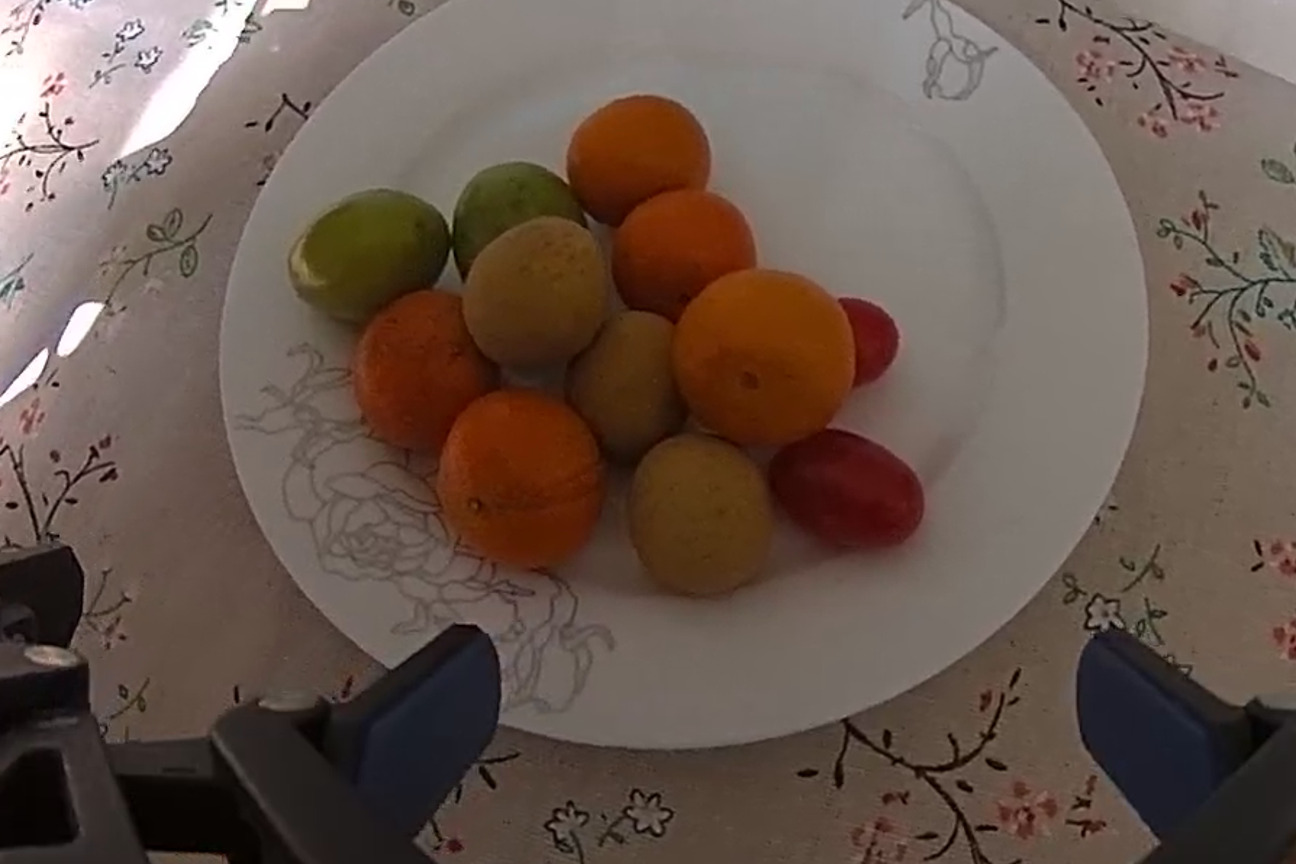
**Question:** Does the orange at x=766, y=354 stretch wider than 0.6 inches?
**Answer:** Yep

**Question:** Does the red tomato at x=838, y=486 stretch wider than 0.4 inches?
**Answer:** Yep

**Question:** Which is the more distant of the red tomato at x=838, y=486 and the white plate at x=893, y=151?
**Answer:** The white plate is farther.

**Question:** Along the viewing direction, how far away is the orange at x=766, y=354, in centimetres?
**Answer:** 19.0 centimetres.

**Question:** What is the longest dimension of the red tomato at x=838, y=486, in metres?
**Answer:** 0.029 metres, roughly.

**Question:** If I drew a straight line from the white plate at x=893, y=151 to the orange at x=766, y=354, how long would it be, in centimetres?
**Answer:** Estimated: 8.5 centimetres.

